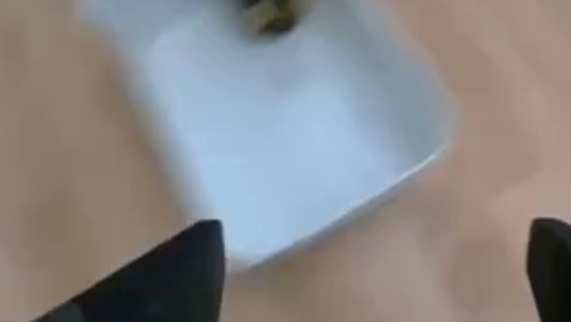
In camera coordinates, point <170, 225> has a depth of 15.6 inches.
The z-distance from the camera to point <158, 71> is 16.6 inches.
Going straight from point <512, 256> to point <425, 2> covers 6.8 inches.
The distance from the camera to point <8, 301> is 15.7 inches.
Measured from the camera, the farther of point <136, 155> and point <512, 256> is point <136, 155>.
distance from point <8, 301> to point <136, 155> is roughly 4.7 inches
